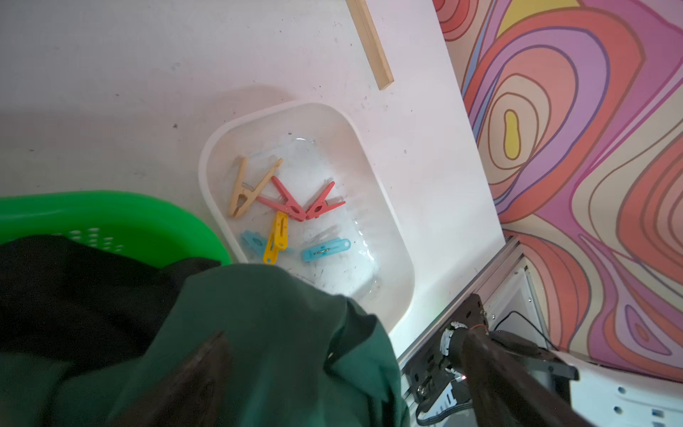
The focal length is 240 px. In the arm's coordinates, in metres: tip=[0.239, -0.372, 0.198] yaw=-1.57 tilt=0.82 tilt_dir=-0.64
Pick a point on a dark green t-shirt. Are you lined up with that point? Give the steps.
Dark green t-shirt: at (259, 333)
Going straight down, the gripper lands at: (309, 324)
Error right in the image ≈ -0.024 m
Error up in the image ≈ -0.001 m
Image right, in the arm's axes = (cos(yaw), sin(yaw)) = (cos(-1.57), sin(-1.57)) = (0.001, -1.000)
Image up, in the arm's axes = (-sin(yaw), cos(yaw)) = (1.000, 0.001)
Move = error right * image right + error up * image up = -0.024 * (0.001, -1.000) + (-0.001) * (1.000, 0.001) = (-0.001, 0.024) m
Goal = tip + move = (0.239, -0.372) + (-0.001, 0.024) = (0.238, -0.348) m
Length of the move = sqrt((-0.001)^2 + 0.024^2) = 0.024 m
Lined up (within 0.02 m)? 0.024 >= 0.02, so no
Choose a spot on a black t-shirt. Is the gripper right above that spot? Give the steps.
Black t-shirt: at (74, 295)
Going straight down, the gripper lands at: (309, 324)
Error right in the image ≈ -0.102 m
Error up in the image ≈ 0.015 m
Image right, in the arm's axes = (cos(yaw), sin(yaw)) = (cos(-1.57), sin(-1.57)) = (0.001, -1.000)
Image up, in the arm's axes = (-sin(yaw), cos(yaw)) = (1.000, 0.001)
Move = error right * image right + error up * image up = -0.102 * (0.001, -1.000) + 0.015 * (1.000, 0.001) = (0.015, 0.102) m
Goal = tip + move = (0.239, -0.372) + (0.015, 0.102) = (0.254, -0.270) m
Length of the move = sqrt(0.015^2 + 0.102^2) = 0.103 m
Lined up (within 0.02 m)? 0.103 >= 0.02, so no
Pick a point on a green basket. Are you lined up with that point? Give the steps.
Green basket: at (110, 211)
Going straight down, the gripper lands at: (309, 324)
Error right in the image ≈ -0.093 m
Error up in the image ≈ 0.056 m
Image right, in the arm's axes = (cos(yaw), sin(yaw)) = (cos(-1.57), sin(-1.57)) = (0.001, -1.000)
Image up, in the arm's axes = (-sin(yaw), cos(yaw)) = (1.000, 0.001)
Move = error right * image right + error up * image up = -0.093 * (0.001, -1.000) + 0.056 * (1.000, 0.001) = (0.056, 0.093) m
Goal = tip + move = (0.239, -0.372) + (0.056, 0.093) = (0.295, -0.279) m
Length of the move = sqrt(0.056^2 + 0.093^2) = 0.109 m
Lined up (within 0.02 m)? 0.109 >= 0.02, so no
